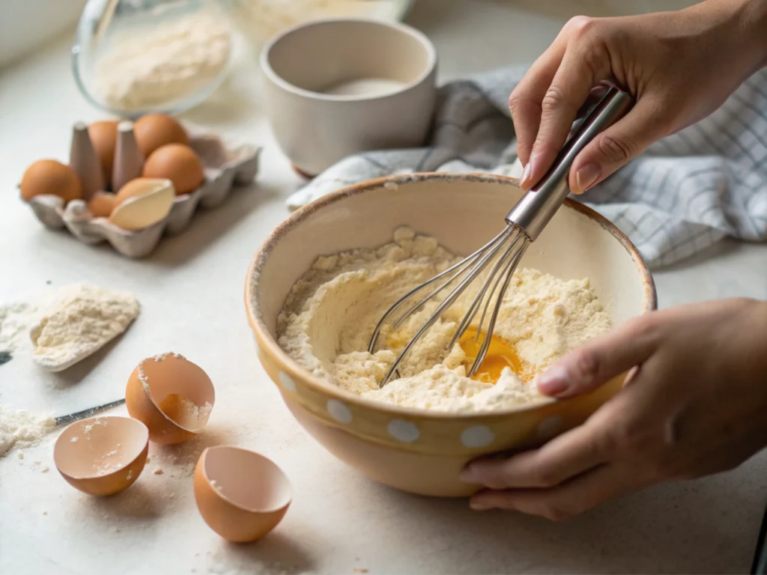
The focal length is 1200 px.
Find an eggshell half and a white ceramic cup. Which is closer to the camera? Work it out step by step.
Eggshell half: pixel (240, 493), depth ≈ 62.6 cm
White ceramic cup: pixel (348, 89), depth ≈ 93.8 cm
Depths: 62.6 < 93.8
Closer to the camera: eggshell half
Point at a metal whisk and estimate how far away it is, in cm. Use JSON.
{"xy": [504, 244], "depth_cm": 68.9}
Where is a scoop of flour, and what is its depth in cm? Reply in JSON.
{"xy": [80, 324], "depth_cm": 74.4}
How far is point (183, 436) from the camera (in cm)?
66.8
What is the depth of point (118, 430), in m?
0.66
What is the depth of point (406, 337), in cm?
70.0
